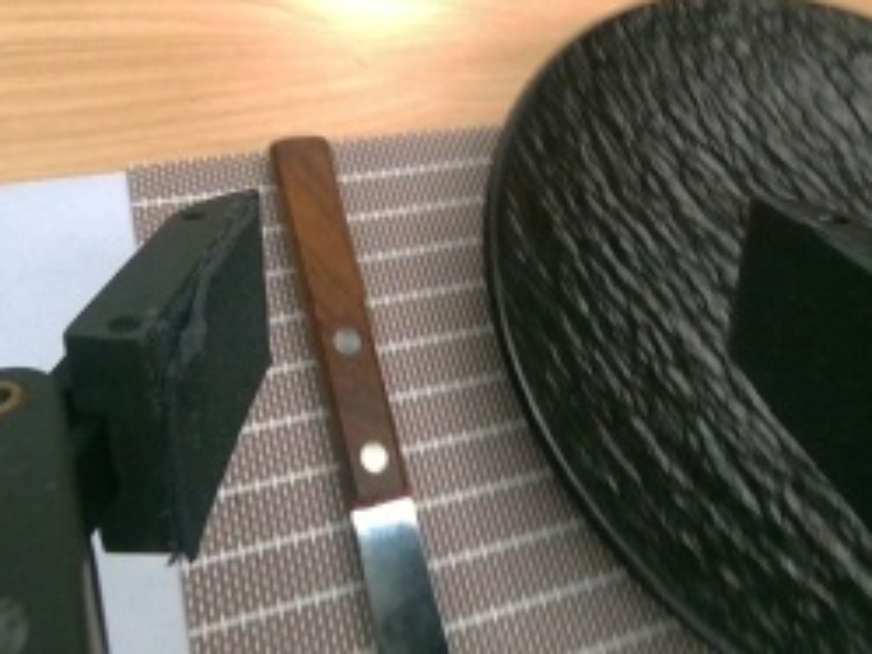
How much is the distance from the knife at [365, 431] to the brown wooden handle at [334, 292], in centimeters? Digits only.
3.4
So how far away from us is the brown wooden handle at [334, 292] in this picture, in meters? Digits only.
0.181
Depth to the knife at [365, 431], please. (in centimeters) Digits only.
16.5
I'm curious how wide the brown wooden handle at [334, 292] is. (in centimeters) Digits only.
1.4
